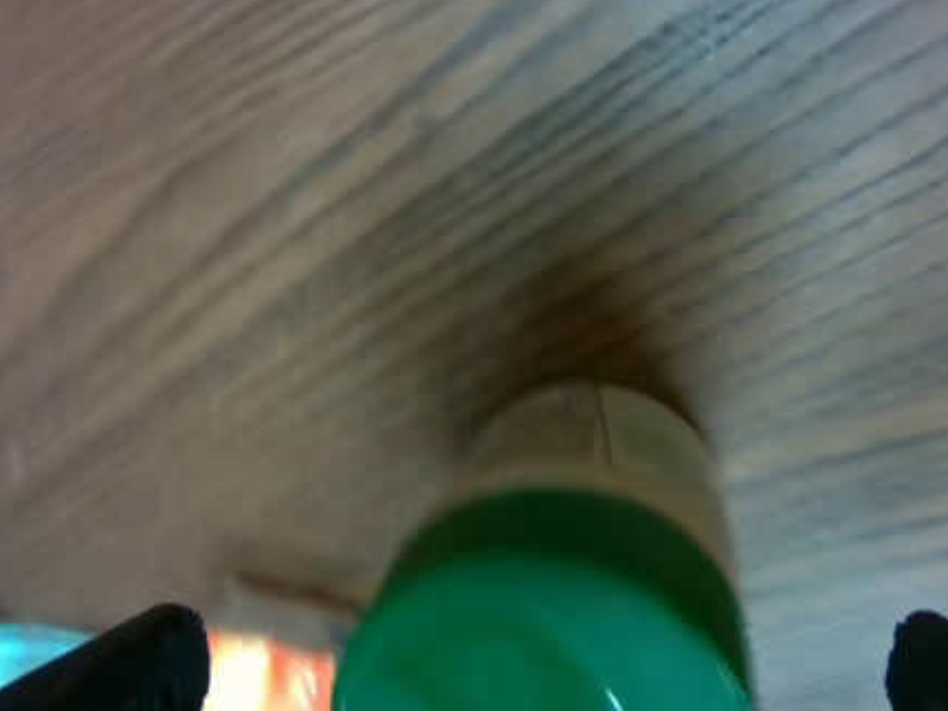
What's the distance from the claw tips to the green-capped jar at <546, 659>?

The gap is 0.6 cm.

